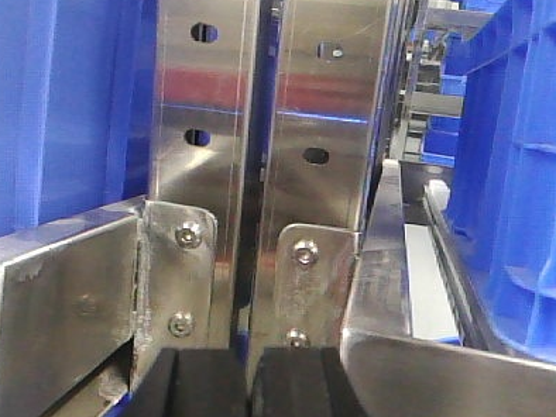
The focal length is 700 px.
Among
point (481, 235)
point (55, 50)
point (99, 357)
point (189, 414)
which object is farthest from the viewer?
point (481, 235)

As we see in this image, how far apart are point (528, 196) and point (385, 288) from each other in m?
0.075

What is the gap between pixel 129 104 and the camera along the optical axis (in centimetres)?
38.2

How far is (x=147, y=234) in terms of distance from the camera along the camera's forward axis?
360 mm

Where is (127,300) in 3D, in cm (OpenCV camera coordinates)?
(-7.8, 4.8, 36.2)

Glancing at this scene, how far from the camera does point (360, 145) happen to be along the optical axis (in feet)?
1.056

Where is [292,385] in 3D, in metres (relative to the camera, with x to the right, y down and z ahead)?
(0.002, 0.025, 0.102)

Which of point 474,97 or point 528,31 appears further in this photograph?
point 474,97

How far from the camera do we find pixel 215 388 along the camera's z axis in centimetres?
10.4

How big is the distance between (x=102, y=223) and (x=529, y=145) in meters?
0.196

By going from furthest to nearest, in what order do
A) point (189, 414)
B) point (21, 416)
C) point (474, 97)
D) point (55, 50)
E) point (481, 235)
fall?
point (474, 97)
point (481, 235)
point (55, 50)
point (21, 416)
point (189, 414)

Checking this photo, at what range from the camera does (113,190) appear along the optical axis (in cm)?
39.1

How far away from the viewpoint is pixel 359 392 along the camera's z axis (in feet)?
0.777

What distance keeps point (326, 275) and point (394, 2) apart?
13.5 centimetres

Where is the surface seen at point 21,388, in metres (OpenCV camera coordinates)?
(-0.100, 0.070, 0.270)

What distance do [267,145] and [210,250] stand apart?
5.9 cm

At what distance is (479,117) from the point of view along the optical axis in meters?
0.531

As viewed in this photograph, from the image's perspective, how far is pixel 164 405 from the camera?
0.098 metres

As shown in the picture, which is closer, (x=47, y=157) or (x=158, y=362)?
(x=158, y=362)

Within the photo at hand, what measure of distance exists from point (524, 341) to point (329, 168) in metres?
0.111

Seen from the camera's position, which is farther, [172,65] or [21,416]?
[172,65]

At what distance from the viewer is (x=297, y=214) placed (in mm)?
340

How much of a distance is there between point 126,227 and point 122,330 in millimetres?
55
